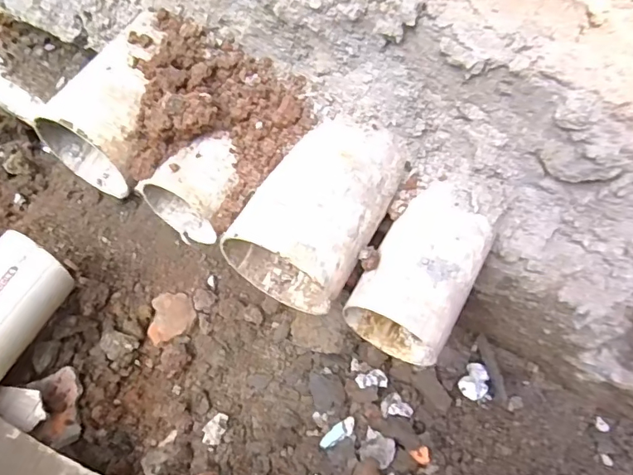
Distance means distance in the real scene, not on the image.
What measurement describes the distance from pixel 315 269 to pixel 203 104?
0.601 feet

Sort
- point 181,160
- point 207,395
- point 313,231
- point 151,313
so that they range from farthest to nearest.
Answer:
point 151,313
point 207,395
point 181,160
point 313,231

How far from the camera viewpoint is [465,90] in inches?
17.31

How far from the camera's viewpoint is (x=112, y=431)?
677mm

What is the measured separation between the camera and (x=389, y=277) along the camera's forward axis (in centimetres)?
43.9

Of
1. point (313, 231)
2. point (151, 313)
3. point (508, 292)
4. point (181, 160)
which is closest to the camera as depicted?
point (313, 231)

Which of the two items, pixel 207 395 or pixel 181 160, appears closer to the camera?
pixel 181 160

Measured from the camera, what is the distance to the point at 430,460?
57.4cm

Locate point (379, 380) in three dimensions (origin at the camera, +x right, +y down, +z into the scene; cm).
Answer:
(7.5, 17.2, 61.5)

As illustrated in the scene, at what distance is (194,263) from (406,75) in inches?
17.78

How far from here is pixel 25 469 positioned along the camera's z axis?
1.788ft

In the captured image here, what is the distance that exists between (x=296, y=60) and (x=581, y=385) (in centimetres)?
48.4

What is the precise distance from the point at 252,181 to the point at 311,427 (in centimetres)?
30.8

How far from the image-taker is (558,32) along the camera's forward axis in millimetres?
386

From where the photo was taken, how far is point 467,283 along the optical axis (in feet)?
1.46

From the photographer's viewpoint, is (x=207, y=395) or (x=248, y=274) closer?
(x=248, y=274)

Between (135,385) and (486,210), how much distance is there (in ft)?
1.81

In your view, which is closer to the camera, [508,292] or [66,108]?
[66,108]

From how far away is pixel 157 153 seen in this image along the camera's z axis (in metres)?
0.46

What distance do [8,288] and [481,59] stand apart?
1.905ft

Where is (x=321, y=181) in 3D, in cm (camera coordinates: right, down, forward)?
(0.4, -4.8, 43.4)

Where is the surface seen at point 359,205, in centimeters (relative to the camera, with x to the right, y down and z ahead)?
(3.6, -2.8, 44.1)

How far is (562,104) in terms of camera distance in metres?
0.40
